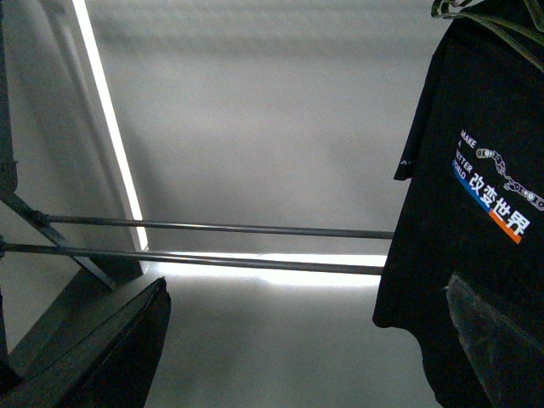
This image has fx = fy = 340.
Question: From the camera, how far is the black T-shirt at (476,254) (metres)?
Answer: Looks like 0.595 metres.

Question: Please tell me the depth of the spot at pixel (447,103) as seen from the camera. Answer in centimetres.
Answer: Roughly 63.3 centimetres from the viewpoint.

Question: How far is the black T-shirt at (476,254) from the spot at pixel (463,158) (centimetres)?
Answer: Roughly 17.3 centimetres.

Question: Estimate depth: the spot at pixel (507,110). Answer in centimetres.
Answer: It's about 49.7 centimetres away.

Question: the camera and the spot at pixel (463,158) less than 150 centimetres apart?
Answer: yep

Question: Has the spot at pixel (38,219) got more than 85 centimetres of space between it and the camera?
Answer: yep

